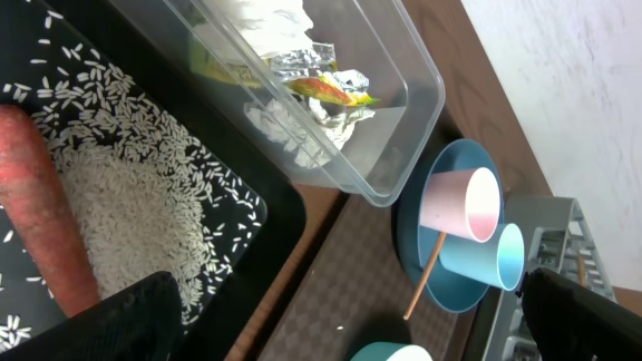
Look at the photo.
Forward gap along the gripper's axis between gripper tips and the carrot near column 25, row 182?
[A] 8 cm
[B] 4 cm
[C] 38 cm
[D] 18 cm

A

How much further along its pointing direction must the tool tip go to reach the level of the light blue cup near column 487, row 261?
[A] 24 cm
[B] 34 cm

A

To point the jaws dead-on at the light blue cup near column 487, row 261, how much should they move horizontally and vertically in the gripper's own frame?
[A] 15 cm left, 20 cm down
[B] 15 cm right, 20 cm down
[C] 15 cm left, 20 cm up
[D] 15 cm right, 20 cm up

B

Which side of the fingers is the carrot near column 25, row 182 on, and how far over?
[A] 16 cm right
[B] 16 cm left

B

